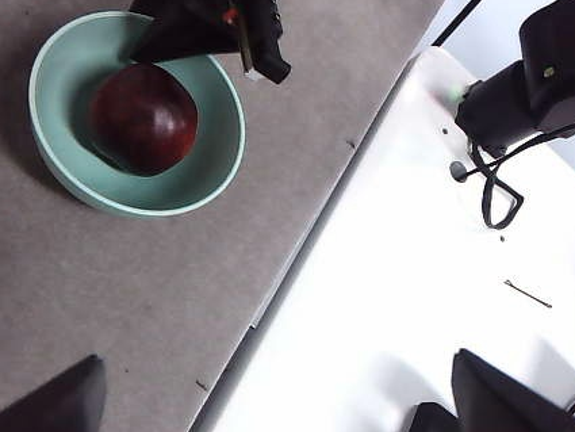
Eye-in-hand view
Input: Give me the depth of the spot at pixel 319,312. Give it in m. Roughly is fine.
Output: approx. 0.42 m
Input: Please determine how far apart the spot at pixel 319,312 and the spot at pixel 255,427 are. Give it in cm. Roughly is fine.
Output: approx. 9 cm
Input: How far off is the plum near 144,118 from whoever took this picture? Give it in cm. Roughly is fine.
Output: approx. 33 cm
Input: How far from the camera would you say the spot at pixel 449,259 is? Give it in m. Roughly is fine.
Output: approx. 0.50 m
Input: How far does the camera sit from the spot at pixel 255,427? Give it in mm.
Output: approx. 375 mm
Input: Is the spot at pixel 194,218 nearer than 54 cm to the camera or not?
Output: yes
